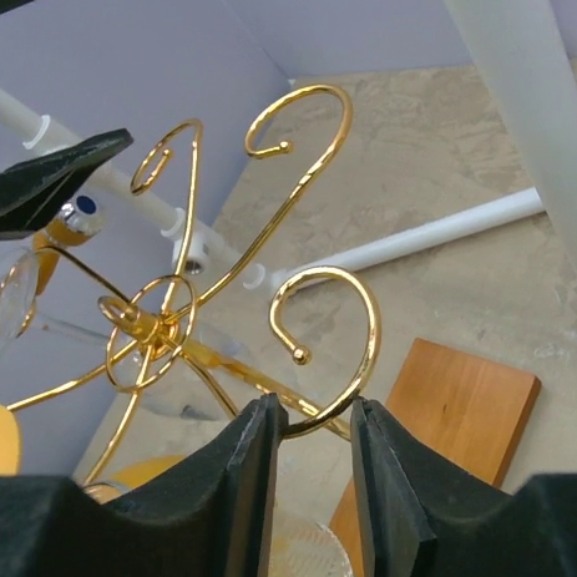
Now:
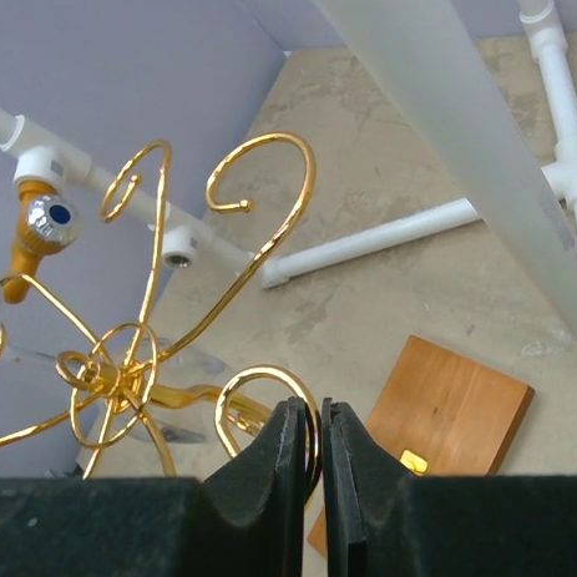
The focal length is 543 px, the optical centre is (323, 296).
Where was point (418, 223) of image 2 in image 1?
[427, 233]
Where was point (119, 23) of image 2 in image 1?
[133, 44]
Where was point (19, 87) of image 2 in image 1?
[34, 101]
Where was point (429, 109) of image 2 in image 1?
[500, 44]
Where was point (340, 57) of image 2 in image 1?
[345, 83]
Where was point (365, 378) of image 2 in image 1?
[374, 382]
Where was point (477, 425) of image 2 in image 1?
[493, 425]
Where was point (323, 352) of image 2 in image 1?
[332, 361]
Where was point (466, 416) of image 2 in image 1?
[481, 417]
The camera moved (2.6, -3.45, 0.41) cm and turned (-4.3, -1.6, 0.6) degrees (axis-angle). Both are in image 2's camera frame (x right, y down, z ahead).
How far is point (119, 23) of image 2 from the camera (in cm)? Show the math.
Same point in image 1: (133, 44)
Lens distortion: small
Without the rotation = (133, 44) rotated by (4.3, 1.6, -0.6) degrees = (140, -3)
Parallax in y = -3 - 23 = -26 px
Pixels from centre = -3 - 296 = -299 px
Depth = (focal length · move down - pixels from centre · move ahead) / parallax = (543 · (-3.45) - (-299) · 0.41) / (-26) = (-1873.35 - (-122.59)) / (-26) = -1750.76 / (-26) = 67.3 cm
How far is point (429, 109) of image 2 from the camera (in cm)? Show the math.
Same point in image 1: (500, 44)
Lens distortion: small
Without the rotation = (500, 44) rotated by (4.3, 1.6, -0.6) degrees = (521, -12)
Parallax in y = -12 - 109 = -121 px
Pixels from centre = -12 - 296 = -308 px
Depth = (focal length · move down - pixels from centre · move ahead) / parallax = (543 · (-3.45) - (-308) · 0.41) / (-121) = (-1873.35 - (-126.28)) / (-121) = -1747.07 / (-121) = 14.4 cm
